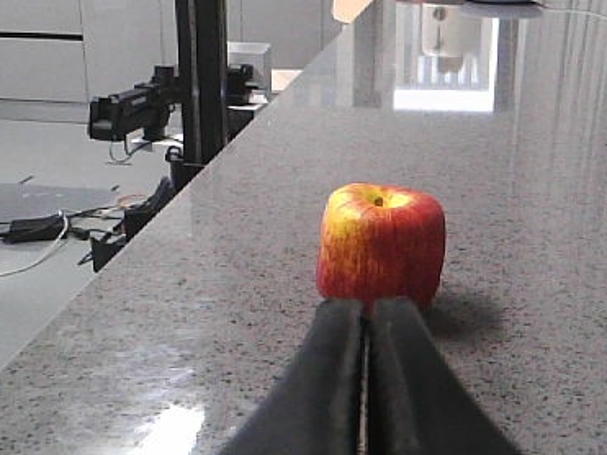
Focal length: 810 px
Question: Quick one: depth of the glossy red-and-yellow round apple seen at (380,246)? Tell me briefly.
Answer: 0.389 m from the camera.

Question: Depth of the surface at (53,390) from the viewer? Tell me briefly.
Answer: 0.372 m, roughly.

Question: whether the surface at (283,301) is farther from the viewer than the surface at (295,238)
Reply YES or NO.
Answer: NO

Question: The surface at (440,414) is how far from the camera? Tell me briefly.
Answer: I'd estimate 0.089 m.

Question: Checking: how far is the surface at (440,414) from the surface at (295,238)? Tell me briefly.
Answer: My estimate is 0.449 m.

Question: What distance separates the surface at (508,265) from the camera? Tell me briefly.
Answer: It's 0.488 m away.

